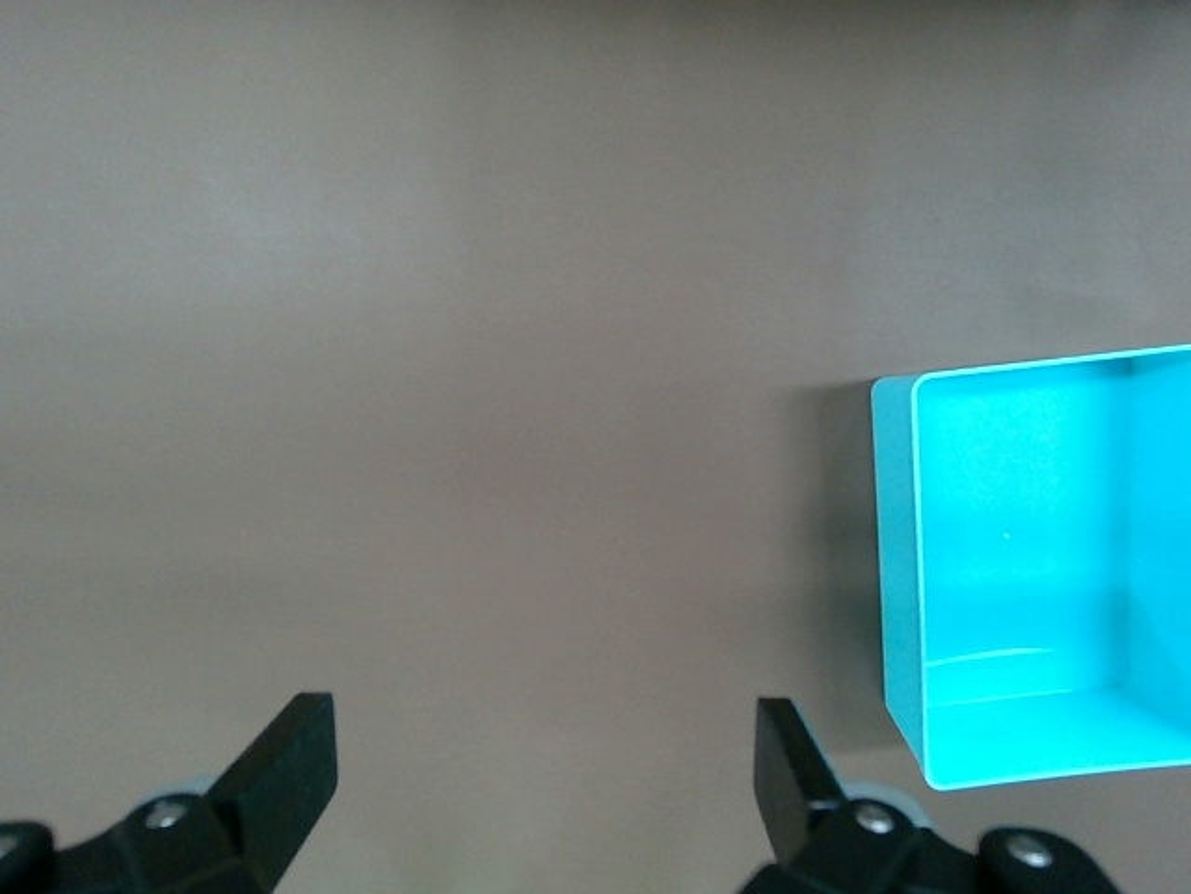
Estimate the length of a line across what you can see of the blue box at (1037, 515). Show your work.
Real span ≈ 32.9 cm
Edges: (1030, 362), (1049, 777)
Span in the image = √((1049 − 1030)² + (777 − 362)²) = 415 px
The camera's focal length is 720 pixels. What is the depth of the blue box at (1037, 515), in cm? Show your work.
Depth = focal length × real span ÷ span in the image = 720 × 32.9 ÷ 415 = 57.1 cm
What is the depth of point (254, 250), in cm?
57.8
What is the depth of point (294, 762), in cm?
13.0
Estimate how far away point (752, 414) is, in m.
0.603
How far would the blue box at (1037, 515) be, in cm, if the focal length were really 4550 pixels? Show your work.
Depth = focal length × real span ÷ span in the image = 4550 × 32.9 ÷ 415 = 360.7 cm
